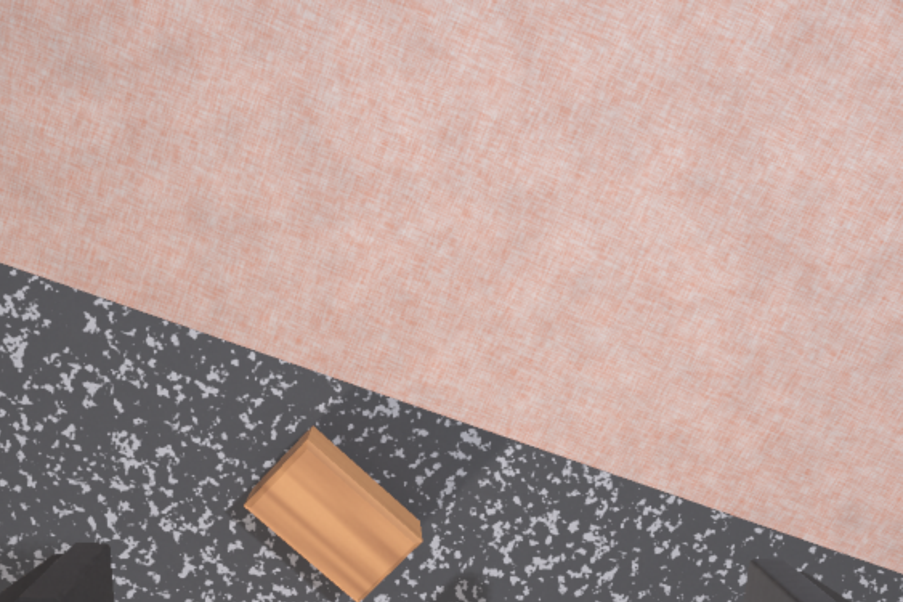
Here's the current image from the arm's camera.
gripper pushed 7 cm where it points... still short of the block at (x=334, y=516)? (Y/N)
Answer:
N.
How should I move — left/right, up/down — so the gripper aims at the point at (x=87, y=305)? Round it. Answer in a sentence.
Answer:
Relative to where the gripper currently aims, the point at (x=87, y=305) lies 8 cm to the left and 4 cm up.
Ignoring left-right and up-down, how far ahead of the fingers along the gripper's pointing direction is the point at (x=684, y=533)? Round it. Answer in a sentence.
Answer:
Along where the gripper points, the separation between its tips and the point at (x=684, y=533) is 7 cm.
Is the block at (x=334, y=516) right of the gripper or left of it? Answer in a sentence.
Answer:
To line up with the block at (x=334, y=516), the gripper must shift left.
how far forward must the claw go to be level with the point at (x=87, y=305)
Round it. Answer in a sentence.
Answer:
The forward offset of the point at (x=87, y=305) from the gripper's fingertips along the approach axis is 7 cm.
how far left or right do the fingers have to go to be in line with the point at (x=684, y=533)
Round it. Answer in a sentence.
Answer:
To line the gripper up with the point at (x=684, y=533), it needs to move 7 cm to the right.
